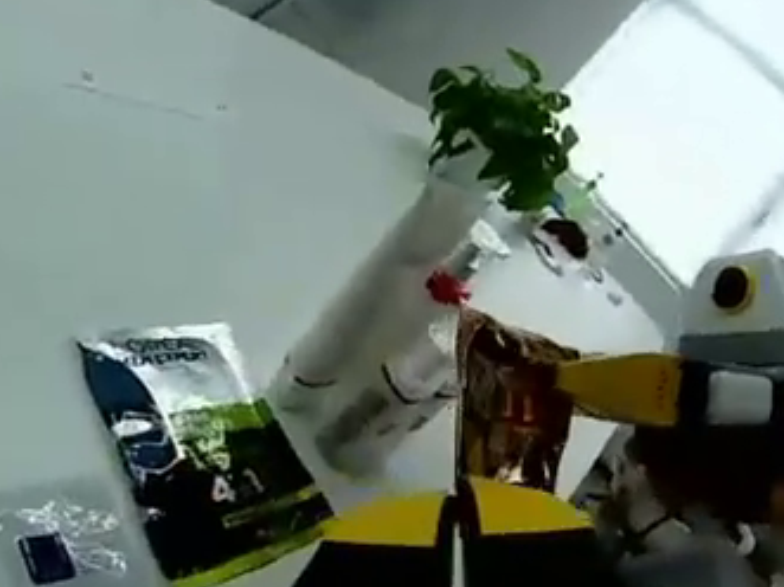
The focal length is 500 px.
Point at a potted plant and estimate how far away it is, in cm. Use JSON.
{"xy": [505, 126], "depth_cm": 100.1}
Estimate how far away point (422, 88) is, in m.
2.918
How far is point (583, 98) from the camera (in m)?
2.548
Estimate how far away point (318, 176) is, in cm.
66.6
